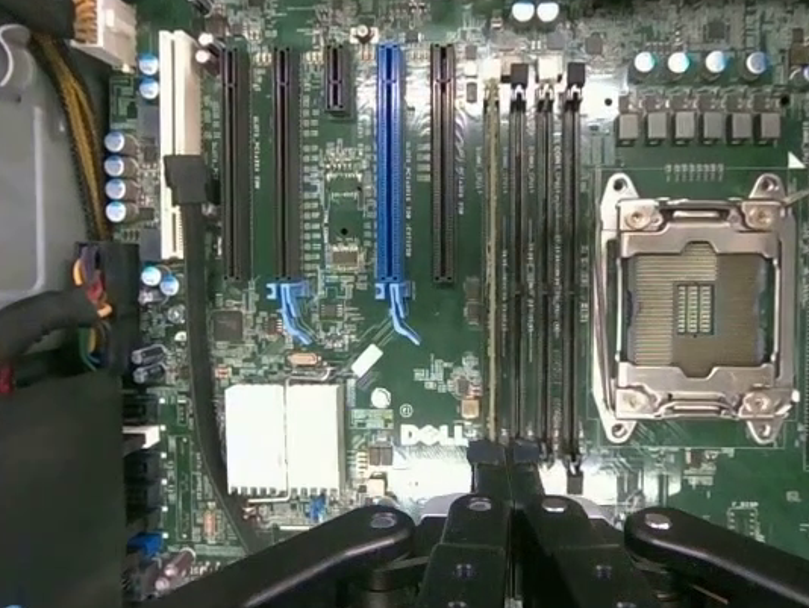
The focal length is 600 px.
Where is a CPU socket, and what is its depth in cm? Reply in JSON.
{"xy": [694, 334], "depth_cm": 22.6}
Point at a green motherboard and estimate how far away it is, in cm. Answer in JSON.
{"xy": [458, 355], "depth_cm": 23.3}
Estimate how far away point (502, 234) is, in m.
0.23
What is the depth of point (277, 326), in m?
0.24
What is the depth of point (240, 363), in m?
0.24
